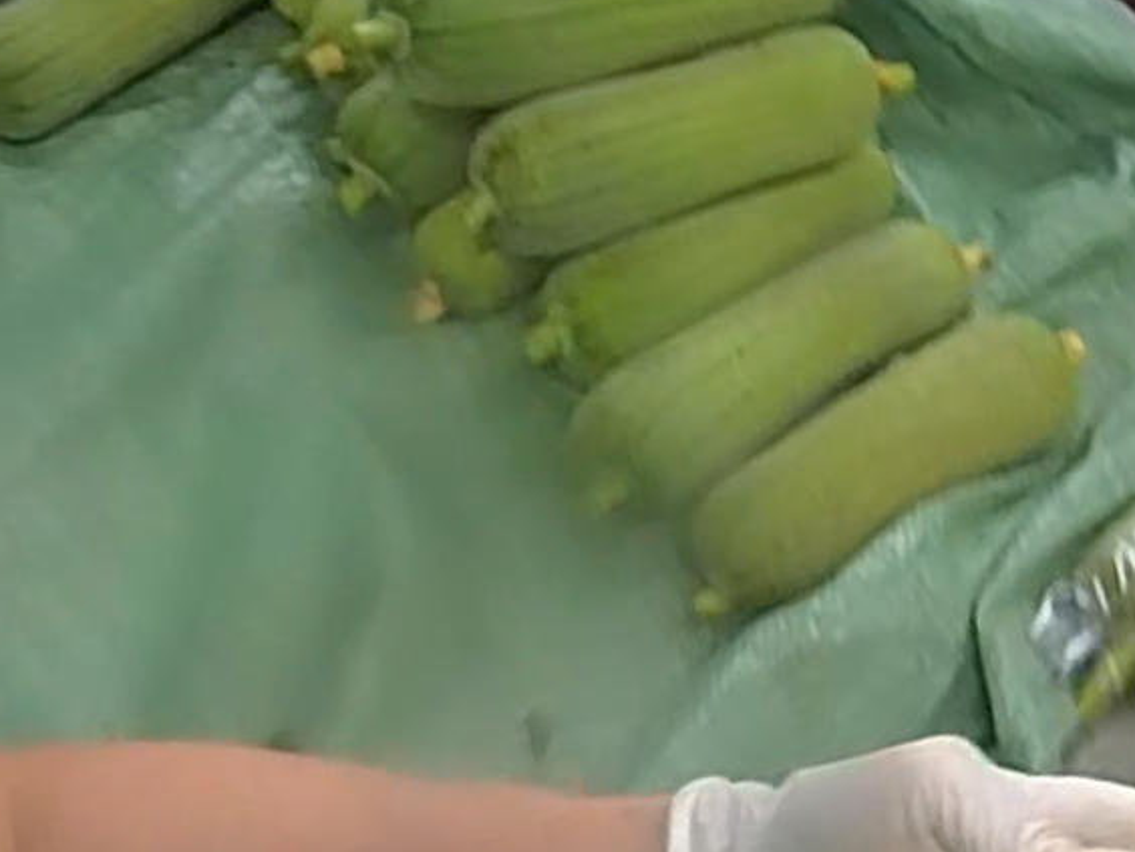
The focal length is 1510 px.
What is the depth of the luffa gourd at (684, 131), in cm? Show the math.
Endpoints: (487, 219), (898, 74)
Physical size ~ 20.0 cm
Size in pixels = sqrt((898 - 487)**2 + (219 - 74)**2) = 436 px
Distance from the camera = focal length * physical size / size in pixels = 1510 * 20.0 / 436 = 69.3 cm
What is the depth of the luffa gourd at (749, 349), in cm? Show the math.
Endpoints: (586, 485), (949, 238)
Physical size ~ 19.8 cm
Size in pixels = sqrt((949 - 586)**2 + (485 - 238)**2) = 439 px
Distance from the camera = focal length * physical size / size in pixels = 1510 * 19.8 / 439 = 68.1 cm
